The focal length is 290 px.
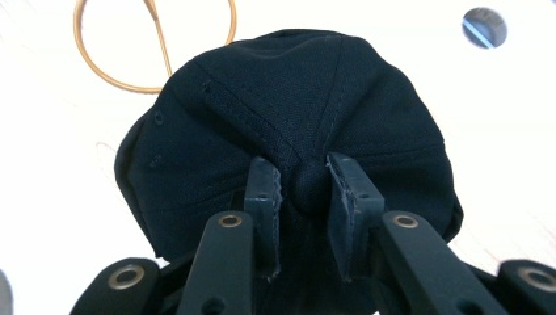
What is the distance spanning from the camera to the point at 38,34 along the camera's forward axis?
0.920 ft

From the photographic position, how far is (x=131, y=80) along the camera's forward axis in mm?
275

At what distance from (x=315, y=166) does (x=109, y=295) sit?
0.218 feet

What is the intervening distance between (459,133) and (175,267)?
0.30 metres

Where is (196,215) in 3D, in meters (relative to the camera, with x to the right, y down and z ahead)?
(-0.034, 0.025, 0.120)

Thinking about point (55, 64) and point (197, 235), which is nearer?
point (197, 235)

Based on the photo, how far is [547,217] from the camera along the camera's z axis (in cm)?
26.6

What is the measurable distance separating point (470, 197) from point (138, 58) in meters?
0.35

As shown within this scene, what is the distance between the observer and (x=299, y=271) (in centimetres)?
10.3

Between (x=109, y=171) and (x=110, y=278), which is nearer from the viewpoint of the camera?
(x=110, y=278)

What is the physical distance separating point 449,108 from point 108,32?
1.151ft

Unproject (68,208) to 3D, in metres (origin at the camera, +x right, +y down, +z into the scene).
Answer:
(-0.183, 0.045, 0.248)

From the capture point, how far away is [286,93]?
0.360 ft

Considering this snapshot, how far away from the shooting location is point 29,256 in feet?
0.78

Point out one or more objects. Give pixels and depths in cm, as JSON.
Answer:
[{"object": "black cap", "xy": [289, 124], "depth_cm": 10.4}]

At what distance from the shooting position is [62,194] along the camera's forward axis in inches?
9.86

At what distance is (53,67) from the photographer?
0.27m

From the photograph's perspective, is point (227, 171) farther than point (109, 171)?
No
